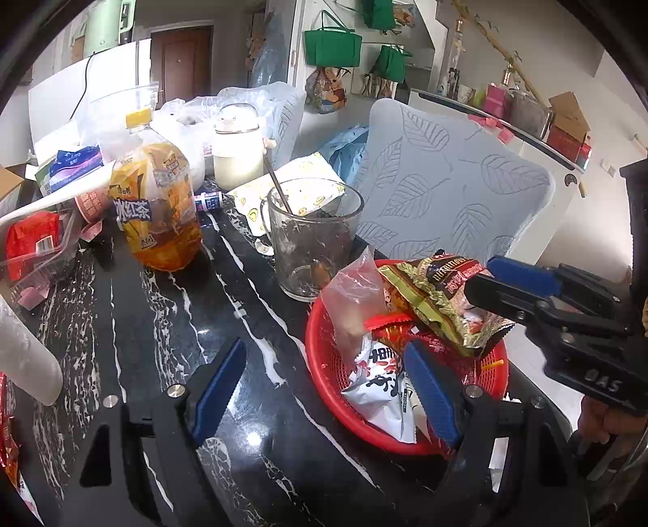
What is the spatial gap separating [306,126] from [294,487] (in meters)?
2.06

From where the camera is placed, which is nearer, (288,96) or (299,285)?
(299,285)

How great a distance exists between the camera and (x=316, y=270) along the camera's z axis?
23.0 cm

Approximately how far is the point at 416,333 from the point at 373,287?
1.92 inches

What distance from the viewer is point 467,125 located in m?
0.42

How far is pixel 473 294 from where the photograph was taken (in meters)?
0.12

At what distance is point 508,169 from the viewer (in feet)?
1.18

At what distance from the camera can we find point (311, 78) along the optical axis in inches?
57.26

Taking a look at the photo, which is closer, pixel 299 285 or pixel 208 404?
pixel 208 404

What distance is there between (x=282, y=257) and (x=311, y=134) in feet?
6.22

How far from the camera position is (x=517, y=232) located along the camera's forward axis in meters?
0.36

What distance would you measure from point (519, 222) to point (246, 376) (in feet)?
1.66

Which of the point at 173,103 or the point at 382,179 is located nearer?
the point at 173,103

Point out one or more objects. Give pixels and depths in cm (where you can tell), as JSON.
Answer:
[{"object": "red plastic basket", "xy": [324, 365], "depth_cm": 15.6}, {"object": "spoon", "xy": [278, 186], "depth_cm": 22.1}, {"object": "iced tea bottle", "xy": [158, 211], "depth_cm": 20.9}, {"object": "grey leaf-pattern chair", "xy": [454, 186], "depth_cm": 43.9}, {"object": "white packet", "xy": [381, 385], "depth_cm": 13.2}, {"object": "paper roll", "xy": [24, 357]}]

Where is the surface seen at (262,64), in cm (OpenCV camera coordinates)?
(-48.3, -167.3, 141.7)

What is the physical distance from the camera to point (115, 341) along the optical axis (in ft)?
0.63

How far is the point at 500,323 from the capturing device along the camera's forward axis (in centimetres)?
14.4

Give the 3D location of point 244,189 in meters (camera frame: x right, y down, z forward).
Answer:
(-0.126, -0.137, 0.372)
